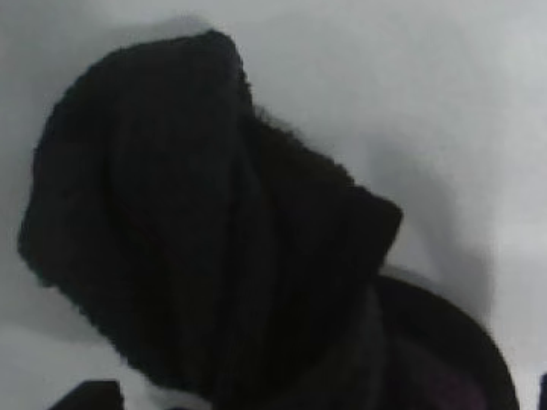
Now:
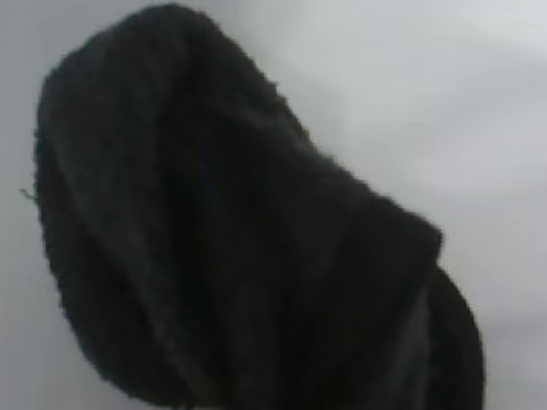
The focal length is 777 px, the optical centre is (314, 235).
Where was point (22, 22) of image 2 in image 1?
out of view
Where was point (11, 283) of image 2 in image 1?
out of view
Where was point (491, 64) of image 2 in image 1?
out of view
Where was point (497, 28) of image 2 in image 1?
out of view
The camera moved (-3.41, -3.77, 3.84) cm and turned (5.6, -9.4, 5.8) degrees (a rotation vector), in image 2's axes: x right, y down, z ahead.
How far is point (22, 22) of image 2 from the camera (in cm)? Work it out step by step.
Match in image 1: out of view, so can't triangulate
Depth by eye ≈ 13.2 cm
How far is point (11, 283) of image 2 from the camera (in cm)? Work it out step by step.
Match in image 1: out of view, so can't triangulate
Depth by eye ≈ 13.3 cm
